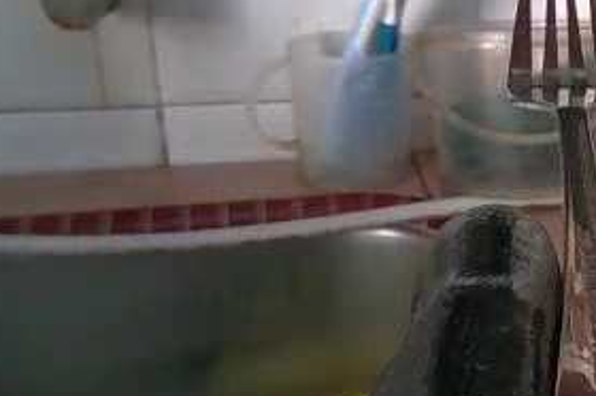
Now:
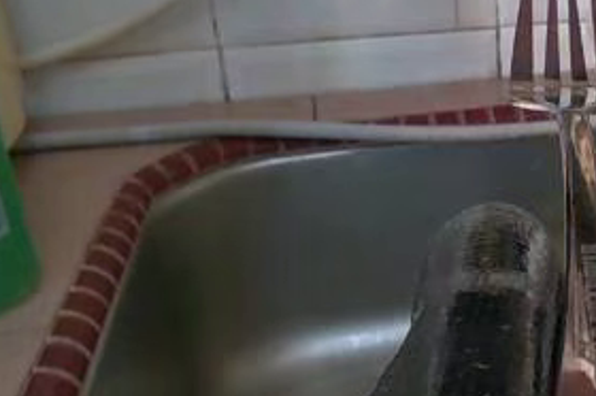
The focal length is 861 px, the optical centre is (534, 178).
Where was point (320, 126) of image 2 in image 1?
out of view
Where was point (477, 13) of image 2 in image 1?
[130, 88]
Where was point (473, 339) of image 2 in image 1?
on the gripper
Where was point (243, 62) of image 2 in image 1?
out of view
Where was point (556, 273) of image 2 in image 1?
on the gripper
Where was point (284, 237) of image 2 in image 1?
out of view
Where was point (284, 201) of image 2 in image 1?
out of view
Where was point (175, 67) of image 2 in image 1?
out of view
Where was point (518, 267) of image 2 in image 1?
on the gripper
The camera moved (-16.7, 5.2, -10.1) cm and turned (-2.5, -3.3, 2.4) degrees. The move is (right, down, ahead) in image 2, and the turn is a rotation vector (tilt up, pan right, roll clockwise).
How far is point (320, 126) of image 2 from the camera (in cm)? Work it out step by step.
Same point in image 1: out of view, so can't triangulate
Estimated depth: about 52.3 cm
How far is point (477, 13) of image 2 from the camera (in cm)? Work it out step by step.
Same point in image 1: (130, 88)
Lens distortion: small
Without the rotation = (130, 88) rotated by (2.5, 3.3, -2.4) degrees = (183, 68)
Disparity in x = 183 - 477 = -294 px
Pixels from centre = 183 - 534 = -351 px
Depth = (focal length * move right - pixels from centre * move ahead) / disparity = (861 * (-16.7) - (-351) * (-10.1)) / (-294) = (-14378.7 - 3545.1) / (-294) = -17923.8 / (-294) = 61.0 cm
